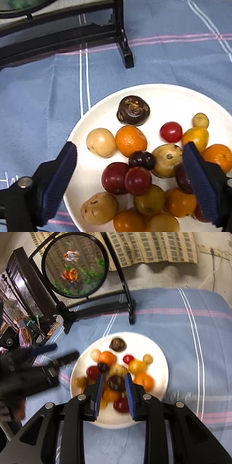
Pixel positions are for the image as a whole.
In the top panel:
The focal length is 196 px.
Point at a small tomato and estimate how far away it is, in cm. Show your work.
Position in the image: (171, 131)
Opposite edges: (159, 132), (182, 132)
Size in the image = 182 - 159 = 23 px
Real size ≈ 3.2 cm
Depth = focal length × real size / size in the image = 196 × 3.2 / 23 = 27.3 cm
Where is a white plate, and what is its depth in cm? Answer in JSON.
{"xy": [228, 114], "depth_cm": 26.4}
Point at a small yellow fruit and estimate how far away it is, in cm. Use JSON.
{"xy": [200, 120], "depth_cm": 27.1}
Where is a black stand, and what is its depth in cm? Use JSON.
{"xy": [125, 50], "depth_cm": 37.2}
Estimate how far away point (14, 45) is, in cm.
35.0
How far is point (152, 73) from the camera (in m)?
0.366
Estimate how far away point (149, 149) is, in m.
0.265
